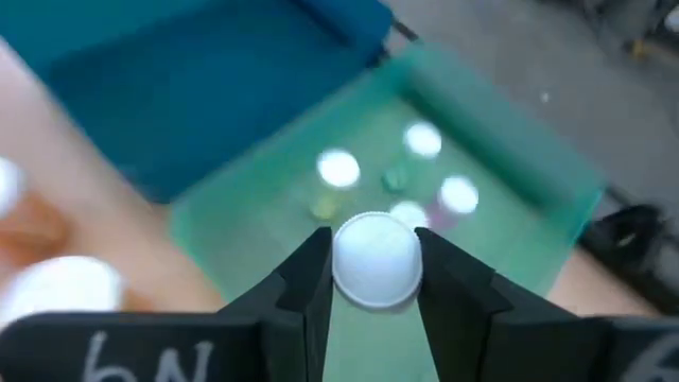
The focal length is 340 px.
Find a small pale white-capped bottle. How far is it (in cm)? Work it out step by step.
Location: (376, 260)
Opposite edges: (377, 212), (377, 310)
Apparent size = 310 - 212 = 98 px
True size: about 2.8 cm
Depth = focal length * true size / apparent size = 340 * 2.8 / 98 = 9.7 cm
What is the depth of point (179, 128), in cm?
25.9
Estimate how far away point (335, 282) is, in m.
0.091
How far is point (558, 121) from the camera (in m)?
1.588
